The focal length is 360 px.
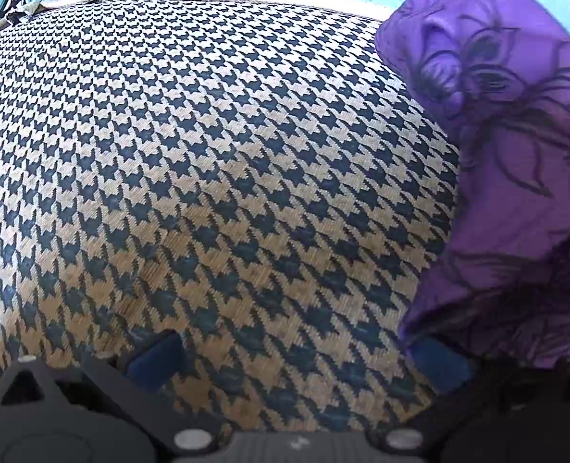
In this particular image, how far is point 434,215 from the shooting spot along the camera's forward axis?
0.207 metres

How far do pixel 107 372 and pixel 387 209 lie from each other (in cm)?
17.6

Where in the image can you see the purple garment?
[545,168]

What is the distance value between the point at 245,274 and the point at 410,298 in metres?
0.085

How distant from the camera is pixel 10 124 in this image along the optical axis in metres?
0.266

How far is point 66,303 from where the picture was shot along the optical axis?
163 millimetres

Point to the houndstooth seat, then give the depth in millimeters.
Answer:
[194, 188], 216 millimeters

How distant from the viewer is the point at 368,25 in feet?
1.208

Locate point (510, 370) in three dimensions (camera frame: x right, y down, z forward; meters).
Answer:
(0.060, 0.036, 0.076)

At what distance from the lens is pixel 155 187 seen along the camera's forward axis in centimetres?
21.6

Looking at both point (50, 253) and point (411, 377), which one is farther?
point (50, 253)

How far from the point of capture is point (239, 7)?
39.6cm

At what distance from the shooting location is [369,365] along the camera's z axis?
0.151 metres

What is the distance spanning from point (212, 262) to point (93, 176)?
11.7 cm

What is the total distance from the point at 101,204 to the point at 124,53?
22.9 cm

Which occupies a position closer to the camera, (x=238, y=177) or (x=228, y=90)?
(x=238, y=177)

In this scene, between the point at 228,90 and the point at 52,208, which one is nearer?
the point at 52,208

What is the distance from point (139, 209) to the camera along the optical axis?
0.667 feet

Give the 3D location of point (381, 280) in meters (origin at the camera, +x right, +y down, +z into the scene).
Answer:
(0.050, 0.025, 0.178)
